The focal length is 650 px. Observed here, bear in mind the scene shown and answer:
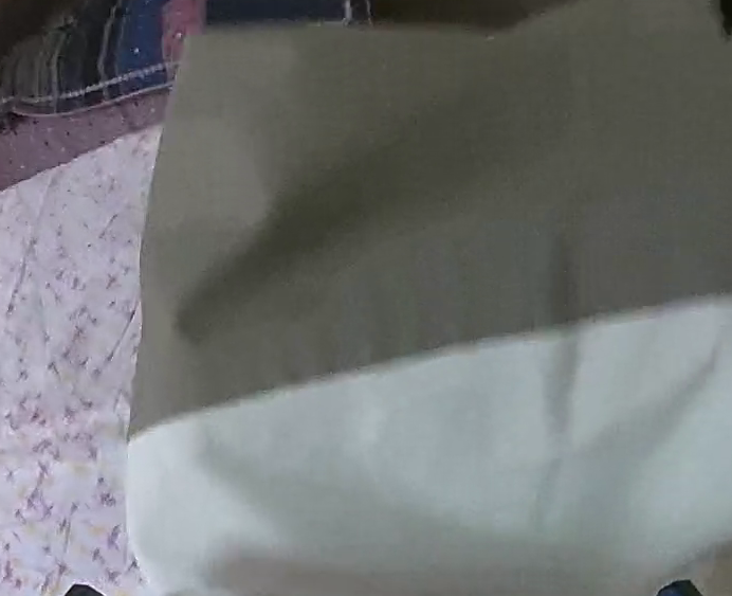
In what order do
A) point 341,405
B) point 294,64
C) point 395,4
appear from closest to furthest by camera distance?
point 341,405 → point 294,64 → point 395,4

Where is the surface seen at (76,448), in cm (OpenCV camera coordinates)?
(-10.2, 5.0, 20.9)

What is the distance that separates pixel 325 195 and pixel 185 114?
4.6cm

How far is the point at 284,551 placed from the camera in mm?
123

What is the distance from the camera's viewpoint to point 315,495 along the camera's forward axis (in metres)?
0.124

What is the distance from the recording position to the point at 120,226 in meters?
0.283

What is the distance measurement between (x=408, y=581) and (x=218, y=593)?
4.0 centimetres

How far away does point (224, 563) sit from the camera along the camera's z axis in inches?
4.88

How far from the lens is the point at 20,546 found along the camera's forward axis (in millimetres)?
190

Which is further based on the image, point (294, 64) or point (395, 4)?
point (395, 4)

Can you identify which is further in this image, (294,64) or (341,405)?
(294,64)

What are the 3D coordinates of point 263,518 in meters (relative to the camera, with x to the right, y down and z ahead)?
(-0.021, 0.043, 0.124)

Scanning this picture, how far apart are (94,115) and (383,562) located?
1.152 metres

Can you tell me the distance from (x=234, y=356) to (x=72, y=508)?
0.112 metres

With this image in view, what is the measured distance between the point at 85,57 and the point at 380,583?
1.173 meters

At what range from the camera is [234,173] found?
14.3 cm

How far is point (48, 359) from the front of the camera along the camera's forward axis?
0.242m

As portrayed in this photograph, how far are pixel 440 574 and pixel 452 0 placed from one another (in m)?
2.086

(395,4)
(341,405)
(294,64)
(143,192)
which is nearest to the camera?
(341,405)

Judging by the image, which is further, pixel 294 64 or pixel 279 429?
pixel 294 64

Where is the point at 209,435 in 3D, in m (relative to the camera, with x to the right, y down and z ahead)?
(-0.031, 0.027, 0.125)

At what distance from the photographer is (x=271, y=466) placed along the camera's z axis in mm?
124

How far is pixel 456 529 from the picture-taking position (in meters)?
0.122
